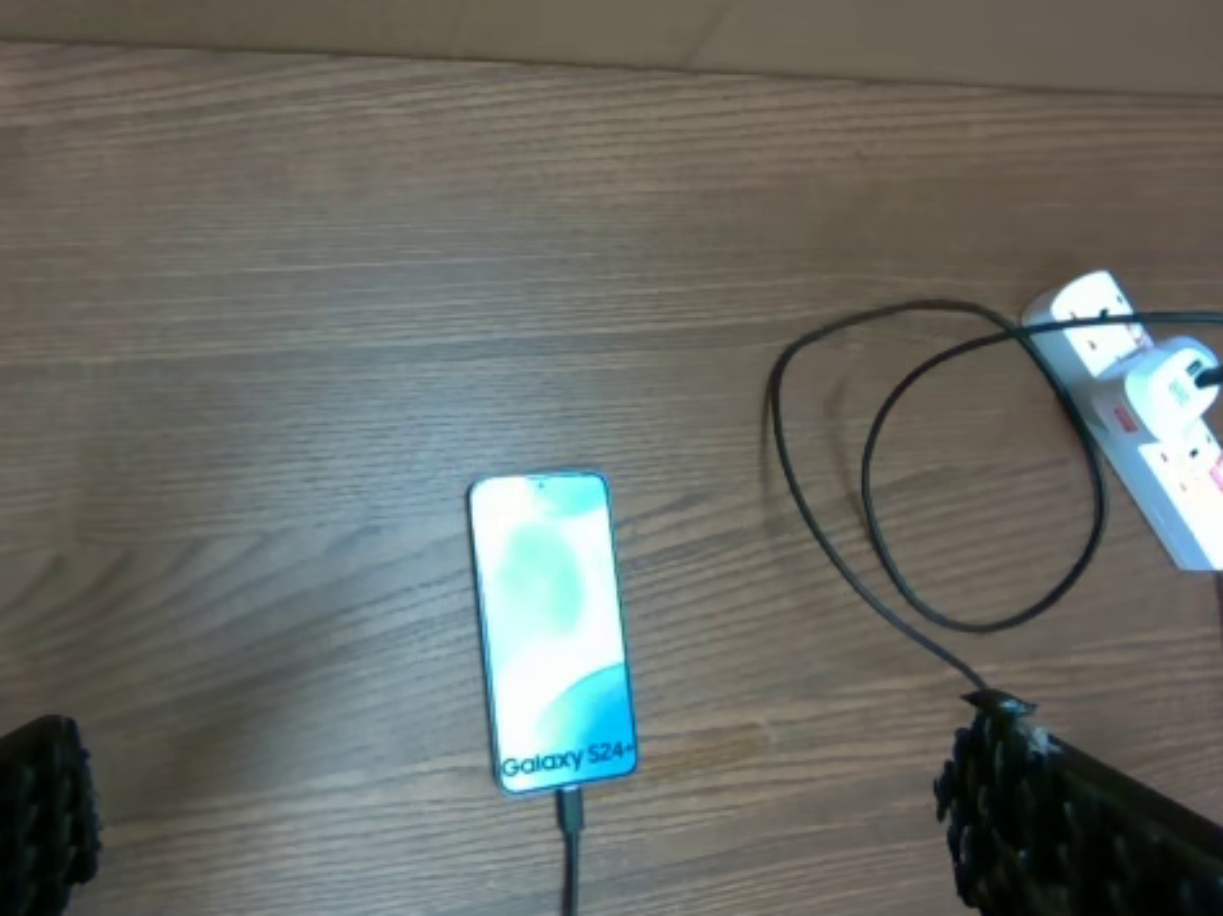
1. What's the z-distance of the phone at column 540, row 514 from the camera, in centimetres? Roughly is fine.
44 cm
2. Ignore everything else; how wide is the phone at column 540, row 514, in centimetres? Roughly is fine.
7 cm
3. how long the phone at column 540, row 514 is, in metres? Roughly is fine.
0.16 m
